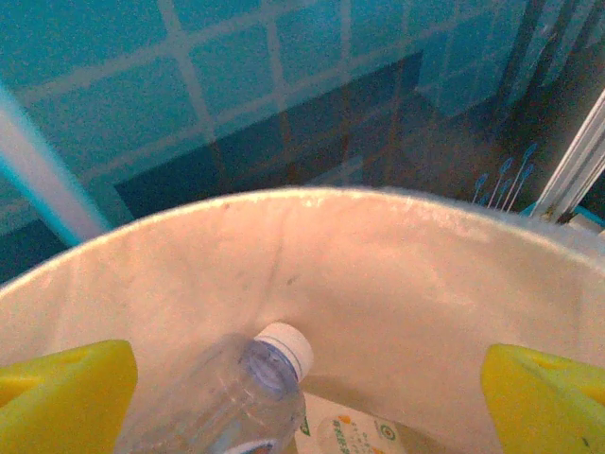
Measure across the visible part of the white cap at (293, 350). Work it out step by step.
True size ~ 3.1 cm
Opposite edges: (268, 326), (310, 367)
Apparent size = sqrt((310 - 268)**2 + (367 - 326)**2) = 59 px
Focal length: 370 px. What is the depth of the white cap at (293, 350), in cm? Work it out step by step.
Distance = focal length * true size / apparent size = 370 * 3.1 / 59 = 19.4 cm
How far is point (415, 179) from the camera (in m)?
0.29
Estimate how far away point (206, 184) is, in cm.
17.8
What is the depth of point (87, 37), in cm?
11.5
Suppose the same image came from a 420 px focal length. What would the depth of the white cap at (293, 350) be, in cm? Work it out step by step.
Distance = focal length * true size / apparent size = 420 * 3.1 / 59 = 22.1 cm
